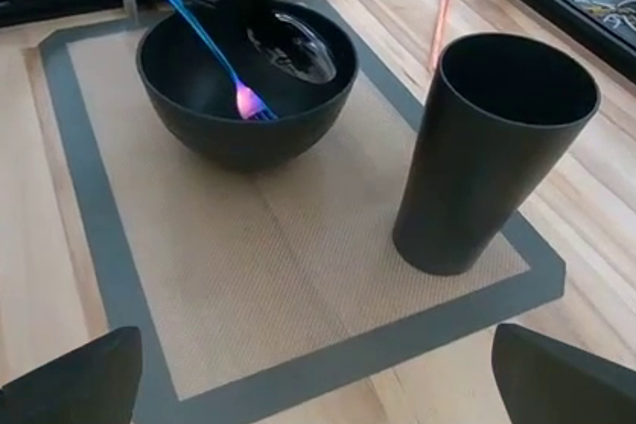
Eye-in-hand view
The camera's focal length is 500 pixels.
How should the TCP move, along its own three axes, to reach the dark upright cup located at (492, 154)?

Shift 9.1 centimetres right, 2.2 centimetres up and 14.0 centimetres forward.

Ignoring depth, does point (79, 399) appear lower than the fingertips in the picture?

Yes.

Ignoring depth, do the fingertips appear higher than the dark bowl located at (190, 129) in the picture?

No.

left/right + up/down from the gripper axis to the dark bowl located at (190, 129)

The in-plane displacement from the gripper axis to the dark bowl located at (190, 129) amounts to 6.4 centimetres left and 2.5 centimetres up.

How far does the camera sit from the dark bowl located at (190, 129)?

Looks like 30.7 centimetres.

